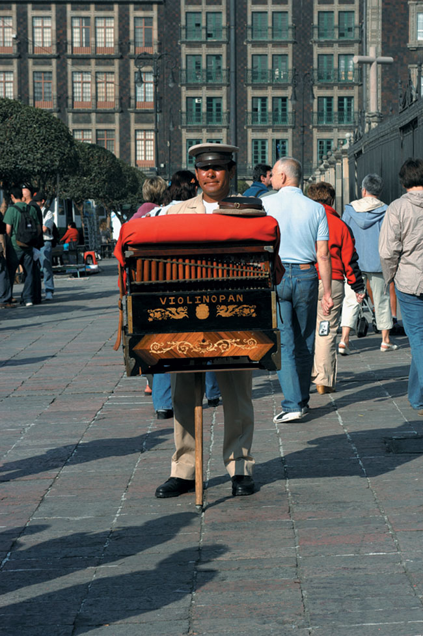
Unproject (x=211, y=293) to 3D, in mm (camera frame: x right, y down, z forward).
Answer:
(1, -114, 4629)

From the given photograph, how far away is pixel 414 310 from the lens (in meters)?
7.15

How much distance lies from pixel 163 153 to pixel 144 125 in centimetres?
300

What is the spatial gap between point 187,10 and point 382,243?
75.0 meters

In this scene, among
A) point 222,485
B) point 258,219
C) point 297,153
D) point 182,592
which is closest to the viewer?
point 182,592

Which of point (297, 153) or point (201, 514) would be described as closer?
point (201, 514)

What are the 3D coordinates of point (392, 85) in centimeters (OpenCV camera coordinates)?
(1321, -1693, 7350)

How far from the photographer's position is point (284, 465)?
5.90 metres

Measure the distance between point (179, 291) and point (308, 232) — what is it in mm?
2633

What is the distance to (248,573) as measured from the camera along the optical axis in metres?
4.10

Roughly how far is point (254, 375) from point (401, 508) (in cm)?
446

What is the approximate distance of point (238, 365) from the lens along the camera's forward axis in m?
4.85

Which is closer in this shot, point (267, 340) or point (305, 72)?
point (267, 340)

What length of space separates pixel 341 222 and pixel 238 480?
434 centimetres

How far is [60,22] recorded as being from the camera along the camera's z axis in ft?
259

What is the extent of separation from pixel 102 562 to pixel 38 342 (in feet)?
26.9

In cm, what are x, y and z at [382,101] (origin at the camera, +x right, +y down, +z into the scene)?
(1231, -1562, 7269)

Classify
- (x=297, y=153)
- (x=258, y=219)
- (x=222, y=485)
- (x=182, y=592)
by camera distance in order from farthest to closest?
(x=297, y=153)
(x=222, y=485)
(x=258, y=219)
(x=182, y=592)

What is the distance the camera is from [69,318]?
1518cm

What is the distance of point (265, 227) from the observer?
4.63m

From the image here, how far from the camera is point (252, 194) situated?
9.24 m

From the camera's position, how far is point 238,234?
4582 millimetres

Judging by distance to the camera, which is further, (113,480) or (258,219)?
(113,480)
